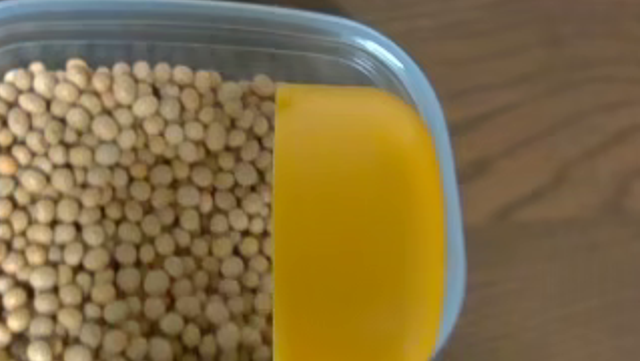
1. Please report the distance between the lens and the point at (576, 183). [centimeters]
~33.2 cm
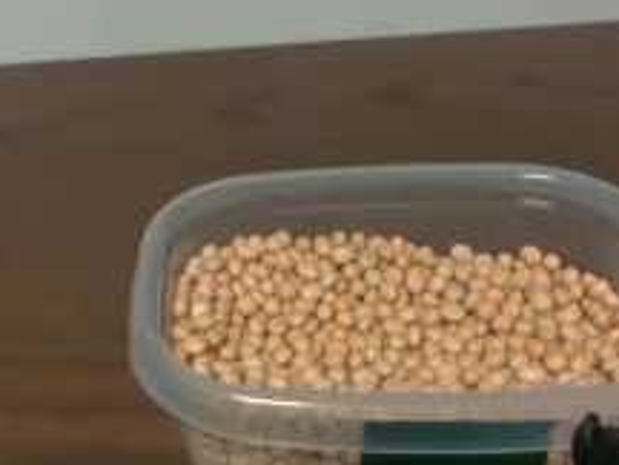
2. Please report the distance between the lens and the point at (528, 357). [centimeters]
~29.6 cm
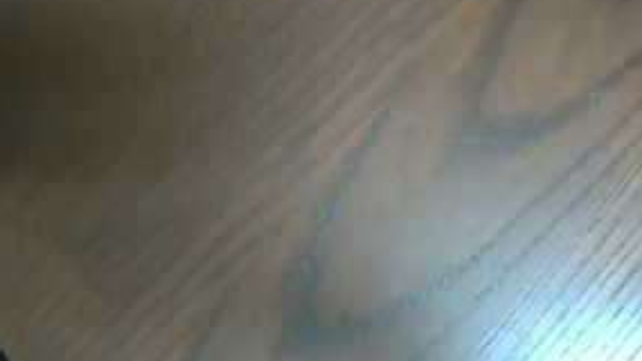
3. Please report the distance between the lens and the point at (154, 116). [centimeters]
~30.4 cm
